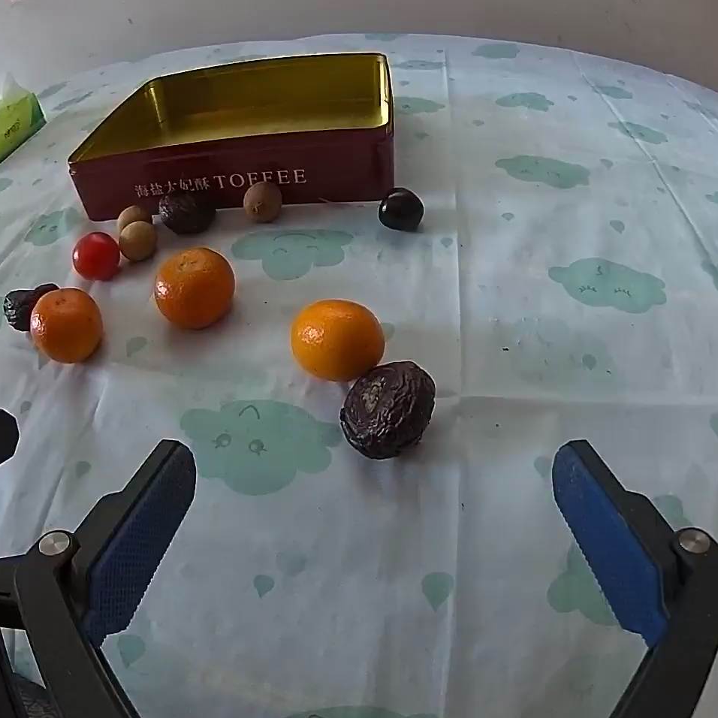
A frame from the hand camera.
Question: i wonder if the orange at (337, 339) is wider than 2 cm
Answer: Yes

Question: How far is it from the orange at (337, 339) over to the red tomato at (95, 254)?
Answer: 16.9 cm

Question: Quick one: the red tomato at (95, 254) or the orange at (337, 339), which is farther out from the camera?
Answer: The red tomato

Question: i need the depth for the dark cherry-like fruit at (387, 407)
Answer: 16.3 cm

